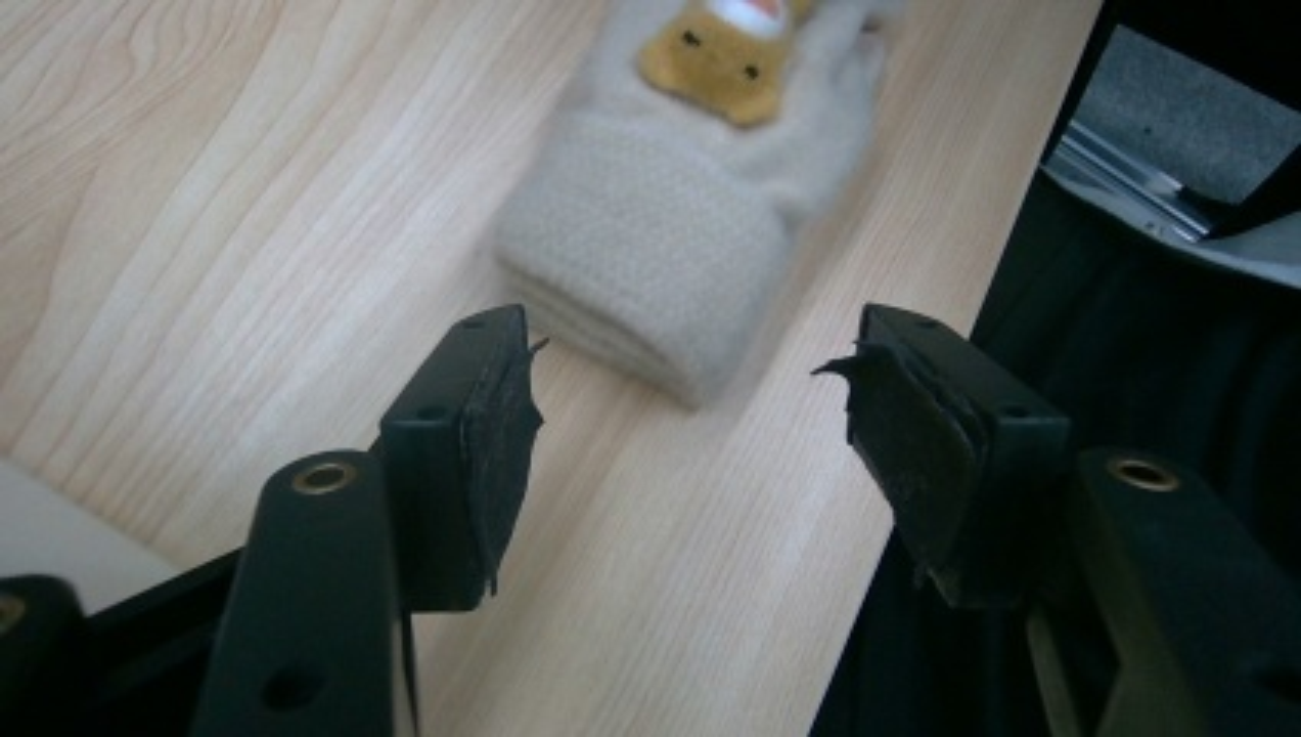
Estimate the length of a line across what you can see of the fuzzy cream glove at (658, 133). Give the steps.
Physical span: about 7.7 cm
Opposite edges: (572, 89), (812, 214)
Span in pixels = sqrt((812 - 572)^2 + (214 - 89)^2) = 271 px
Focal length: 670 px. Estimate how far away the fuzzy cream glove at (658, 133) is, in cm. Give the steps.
Distance = focal length * physical span / span in pixels = 670 * 7.7 / 271 = 19.0 cm
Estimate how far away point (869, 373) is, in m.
0.103
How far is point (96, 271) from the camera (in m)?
0.186
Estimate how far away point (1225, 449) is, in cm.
22.8
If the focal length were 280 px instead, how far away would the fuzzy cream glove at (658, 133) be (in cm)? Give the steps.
Distance = focal length * physical span / span in pixels = 280 * 7.7 / 271 = 8.0 cm
